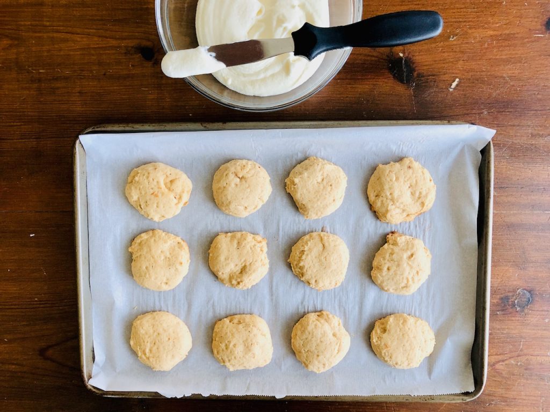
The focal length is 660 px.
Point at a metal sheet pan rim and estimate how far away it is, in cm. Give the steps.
Pixel: (211, 127)
Edges: (76, 229), (489, 288)
Span in pixels = √((489 − 76)² + (288 − 229)²) = 417 px
True span ≈ 40.6 cm
Distance = focal length × true span ÷ span in pixels = 660 × 40.6 ÷ 417 = 64.3 cm
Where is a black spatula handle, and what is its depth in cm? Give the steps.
Pixel: (369, 32)
Edges: (294, 43), (442, 22)
Span in pixels = √((442 − 294)² + (43 − 22)²) = 149 px
True span ≈ 12.3 cm
Distance = focal length × true span ÷ span in pixels = 660 × 12.3 ÷ 149 = 54.5 cm
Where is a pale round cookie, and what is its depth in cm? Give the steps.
Pixel: (401, 191)
Edges: (370, 203), (431, 178)
Span in pixels = √((431 − 370)² + (203 − 178)²) = 66 px
True span ≈ 6.4 cm
Distance = focal length × true span ÷ span in pixels = 660 × 6.4 ÷ 66 = 64.0 cm
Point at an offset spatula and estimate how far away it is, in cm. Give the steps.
Pixel: (307, 43)
Edges: (162, 65), (441, 21)
Span in pixels = √((441 − 162)² + (65 − 21)²) = 282 px
True span ≈ 23.7 cm
Distance = focal length × true span ÷ span in pixels = 660 × 23.7 ÷ 282 = 55.5 cm
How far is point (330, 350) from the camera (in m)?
0.642
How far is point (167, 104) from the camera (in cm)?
65.3
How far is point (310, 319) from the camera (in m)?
0.649
